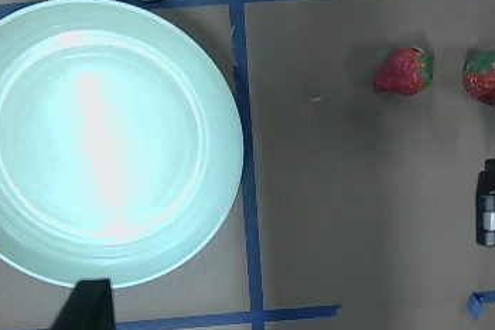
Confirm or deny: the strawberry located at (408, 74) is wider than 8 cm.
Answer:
Nope.
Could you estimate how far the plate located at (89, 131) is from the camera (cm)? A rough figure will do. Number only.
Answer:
44
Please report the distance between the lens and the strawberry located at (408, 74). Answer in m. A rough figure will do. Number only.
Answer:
0.42
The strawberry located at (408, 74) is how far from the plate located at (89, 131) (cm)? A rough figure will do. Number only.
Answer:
21
